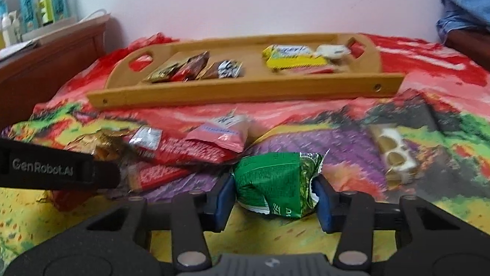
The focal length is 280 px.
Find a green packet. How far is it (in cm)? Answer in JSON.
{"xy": [273, 183], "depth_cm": 13.3}
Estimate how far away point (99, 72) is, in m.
0.55
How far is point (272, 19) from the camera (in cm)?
69.9
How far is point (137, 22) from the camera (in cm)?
72.0
